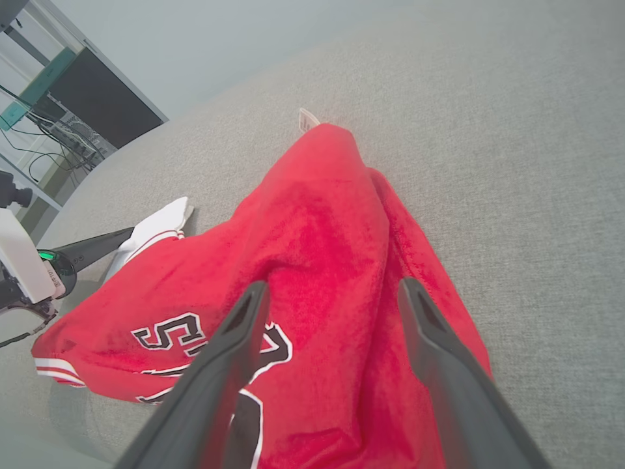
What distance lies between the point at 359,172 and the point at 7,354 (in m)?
0.493

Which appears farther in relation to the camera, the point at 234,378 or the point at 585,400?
the point at 585,400

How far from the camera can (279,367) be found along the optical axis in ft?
0.490

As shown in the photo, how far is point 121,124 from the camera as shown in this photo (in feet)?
5.368

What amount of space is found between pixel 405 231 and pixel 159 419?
14.3 centimetres

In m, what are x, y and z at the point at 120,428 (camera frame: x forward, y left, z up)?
(0.237, 0.146, -0.147)

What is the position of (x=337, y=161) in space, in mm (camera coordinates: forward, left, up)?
(174, -13, 38)

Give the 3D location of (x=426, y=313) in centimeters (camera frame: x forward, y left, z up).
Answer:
(8.6, -3.1, -2.2)

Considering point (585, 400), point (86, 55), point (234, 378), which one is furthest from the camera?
point (86, 55)

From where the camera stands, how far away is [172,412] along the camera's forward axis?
0.197ft

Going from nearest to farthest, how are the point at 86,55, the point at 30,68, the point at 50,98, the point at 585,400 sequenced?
the point at 585,400 → the point at 50,98 → the point at 86,55 → the point at 30,68

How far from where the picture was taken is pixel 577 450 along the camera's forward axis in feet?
0.357

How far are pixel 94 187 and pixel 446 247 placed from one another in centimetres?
56.8

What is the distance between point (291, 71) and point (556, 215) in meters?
0.349

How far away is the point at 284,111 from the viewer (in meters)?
0.341

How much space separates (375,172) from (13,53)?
3.158 metres

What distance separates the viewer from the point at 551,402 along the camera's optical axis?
11.9 centimetres

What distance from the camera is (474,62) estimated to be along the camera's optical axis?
239mm

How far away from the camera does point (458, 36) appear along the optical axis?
27.0 cm

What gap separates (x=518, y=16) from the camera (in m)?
0.249

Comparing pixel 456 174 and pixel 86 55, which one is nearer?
pixel 456 174

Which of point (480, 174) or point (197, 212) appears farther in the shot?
point (197, 212)
